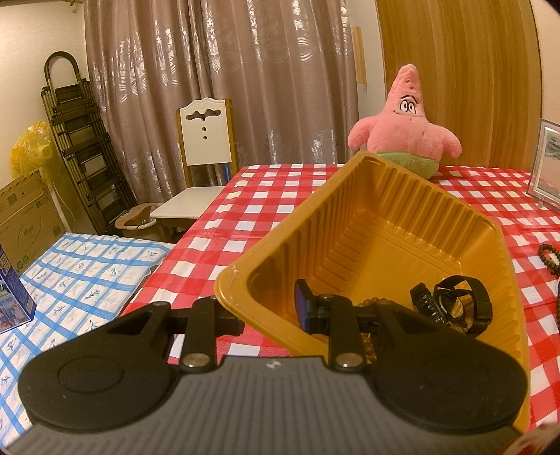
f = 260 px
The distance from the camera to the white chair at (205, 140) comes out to 1.438 m.
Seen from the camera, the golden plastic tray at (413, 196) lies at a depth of 0.282 m.
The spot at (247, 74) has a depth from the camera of 1.293 m.
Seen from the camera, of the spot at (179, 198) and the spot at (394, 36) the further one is the spot at (179, 198).
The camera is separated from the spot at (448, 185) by 0.445 m.
